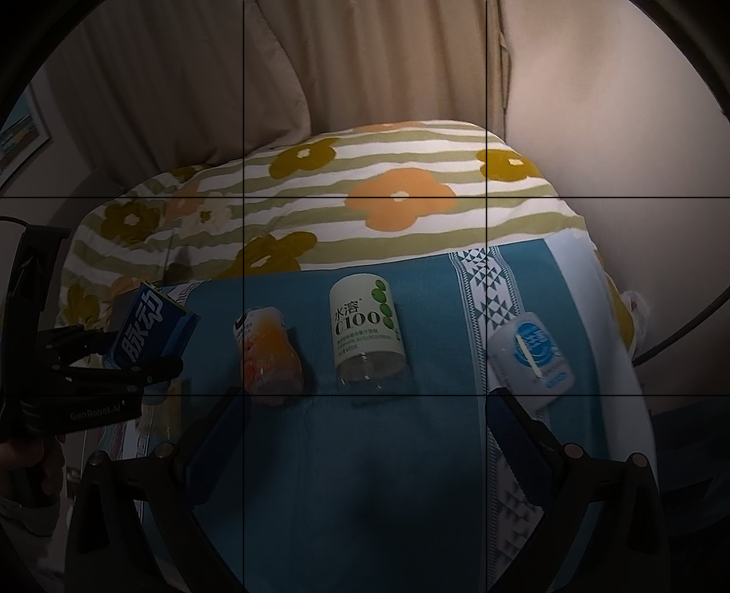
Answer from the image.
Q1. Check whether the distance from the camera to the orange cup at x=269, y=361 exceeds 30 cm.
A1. nope

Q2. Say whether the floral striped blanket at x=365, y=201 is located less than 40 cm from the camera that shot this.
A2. nope

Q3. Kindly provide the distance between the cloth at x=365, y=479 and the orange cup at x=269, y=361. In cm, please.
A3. approximately 13.5 cm

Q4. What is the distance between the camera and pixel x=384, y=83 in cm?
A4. approximately 94.6 cm

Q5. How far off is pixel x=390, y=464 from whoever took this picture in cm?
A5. approximately 22.0 cm

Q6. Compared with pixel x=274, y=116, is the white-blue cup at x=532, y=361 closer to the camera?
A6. yep

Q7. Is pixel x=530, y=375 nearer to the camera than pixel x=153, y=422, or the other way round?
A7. pixel x=530, y=375

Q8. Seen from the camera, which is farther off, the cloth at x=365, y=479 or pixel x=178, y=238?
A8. pixel x=178, y=238

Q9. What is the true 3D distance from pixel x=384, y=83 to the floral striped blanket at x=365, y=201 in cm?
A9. approximately 76.7 cm

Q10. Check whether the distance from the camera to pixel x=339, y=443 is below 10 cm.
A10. nope

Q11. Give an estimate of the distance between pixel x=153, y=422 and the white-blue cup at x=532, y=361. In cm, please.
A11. approximately 37.1 cm

